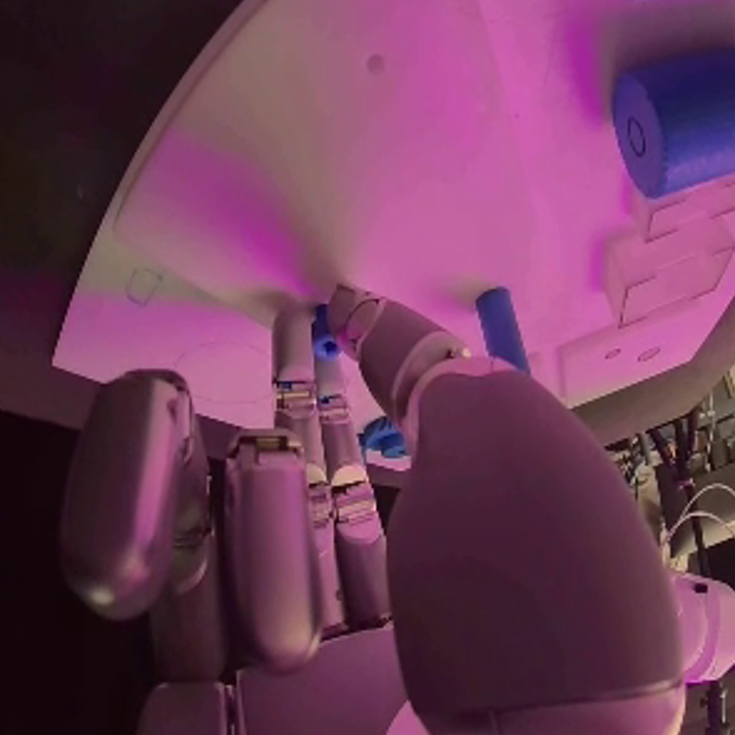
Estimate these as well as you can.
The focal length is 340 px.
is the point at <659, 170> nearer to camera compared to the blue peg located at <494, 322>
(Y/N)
Y.
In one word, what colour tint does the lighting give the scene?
Pink
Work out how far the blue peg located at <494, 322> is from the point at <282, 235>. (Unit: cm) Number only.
8.9
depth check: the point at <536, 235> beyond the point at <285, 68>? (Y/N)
Y.
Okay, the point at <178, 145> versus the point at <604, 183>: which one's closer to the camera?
point at <178, 145>
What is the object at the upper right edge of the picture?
A thick blue cylinder
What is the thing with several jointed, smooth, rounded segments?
A robotic hand
